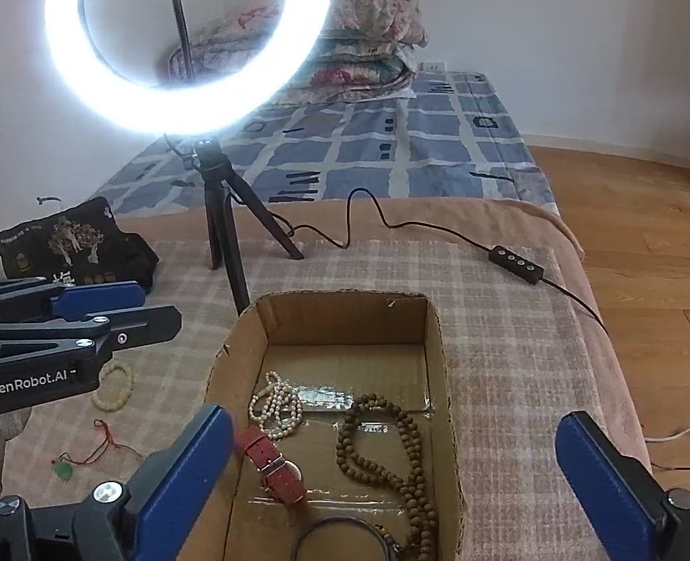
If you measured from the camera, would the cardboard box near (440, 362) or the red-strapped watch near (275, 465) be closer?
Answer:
the red-strapped watch
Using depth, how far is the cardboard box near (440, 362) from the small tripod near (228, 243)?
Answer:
0.242 metres
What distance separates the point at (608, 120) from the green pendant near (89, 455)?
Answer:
1.921 metres
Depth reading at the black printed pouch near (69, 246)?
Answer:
0.441 metres
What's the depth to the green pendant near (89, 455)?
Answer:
0.317 metres
